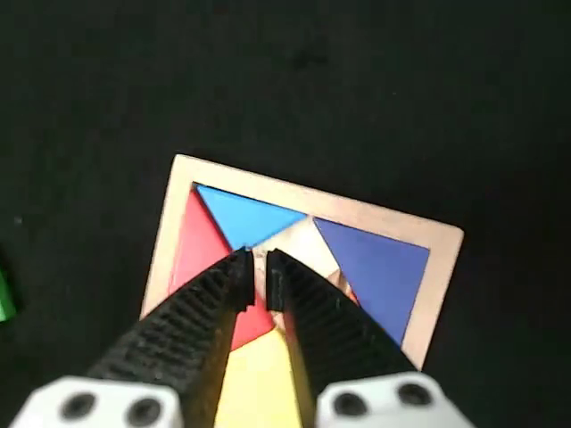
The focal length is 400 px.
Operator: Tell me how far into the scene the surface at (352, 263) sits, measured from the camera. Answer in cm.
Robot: About 17 cm
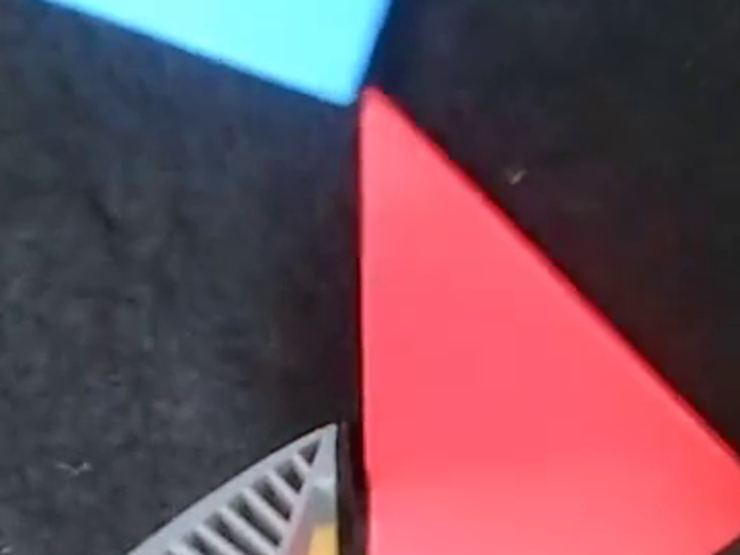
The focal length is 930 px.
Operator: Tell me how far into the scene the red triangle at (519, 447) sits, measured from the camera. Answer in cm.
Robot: About 11 cm
